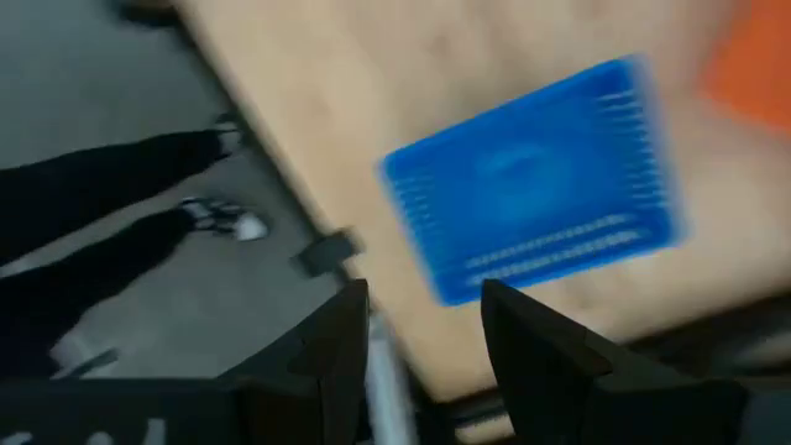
1. will need to grip the motion-blurred blue basket at [534, 179], how wide is it
A rough figure will do. Spell it out.
One hundred fifty-seven millimetres.
2. Tell me the distance from the camera to the motion-blurred blue basket at [534, 179]. A rough figure will do. Spell it out.
Two hundred ninety-one millimetres.
